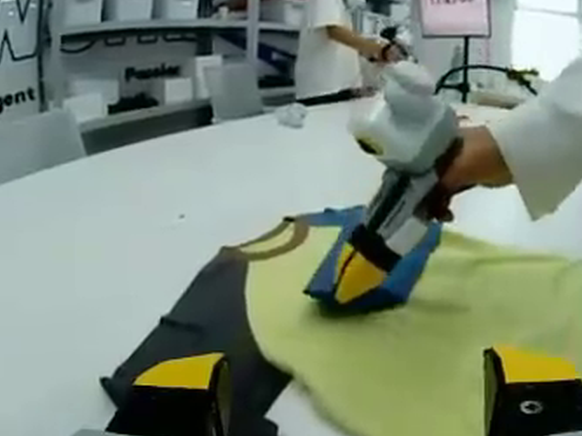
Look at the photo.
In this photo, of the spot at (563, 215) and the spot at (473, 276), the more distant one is the spot at (563, 215).
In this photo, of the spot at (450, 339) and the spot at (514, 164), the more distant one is the spot at (450, 339).
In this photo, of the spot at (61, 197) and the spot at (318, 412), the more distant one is the spot at (61, 197).
